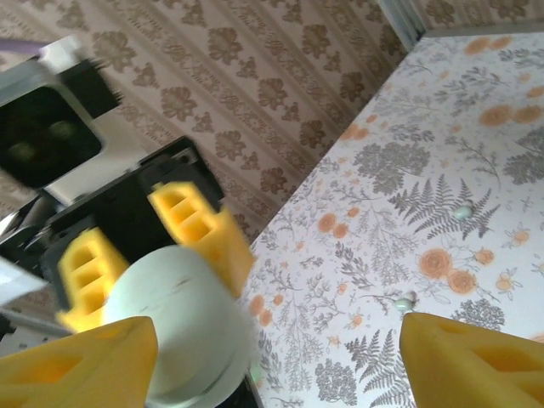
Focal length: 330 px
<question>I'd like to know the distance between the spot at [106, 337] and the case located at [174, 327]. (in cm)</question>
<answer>2.5 cm or so.</answer>
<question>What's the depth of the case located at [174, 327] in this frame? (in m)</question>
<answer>About 0.100 m from the camera.</answer>
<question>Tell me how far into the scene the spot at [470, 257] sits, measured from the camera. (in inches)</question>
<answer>Around 15.7 in.</answer>
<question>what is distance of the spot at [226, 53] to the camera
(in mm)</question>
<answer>Around 640 mm.</answer>
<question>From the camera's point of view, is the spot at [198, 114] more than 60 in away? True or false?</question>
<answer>false</answer>
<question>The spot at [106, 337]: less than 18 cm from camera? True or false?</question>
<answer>true</answer>
